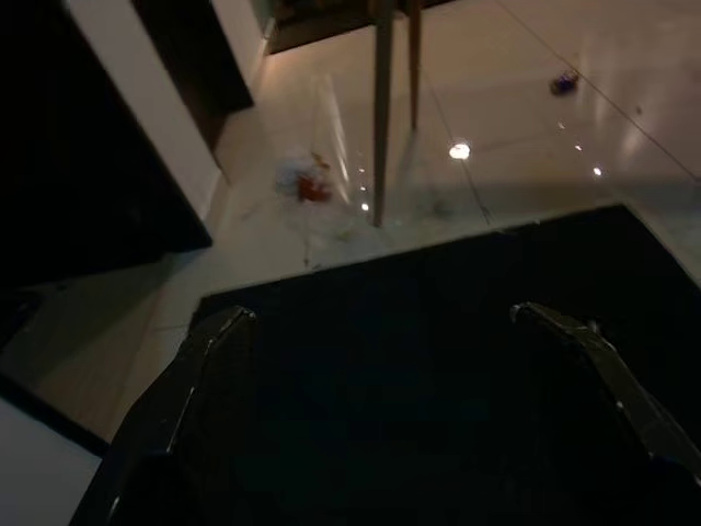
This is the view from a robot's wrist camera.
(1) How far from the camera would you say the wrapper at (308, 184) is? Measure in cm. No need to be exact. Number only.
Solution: 144
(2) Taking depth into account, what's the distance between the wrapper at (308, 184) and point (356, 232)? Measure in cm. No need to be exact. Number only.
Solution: 27
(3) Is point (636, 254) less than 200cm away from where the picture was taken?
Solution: Yes
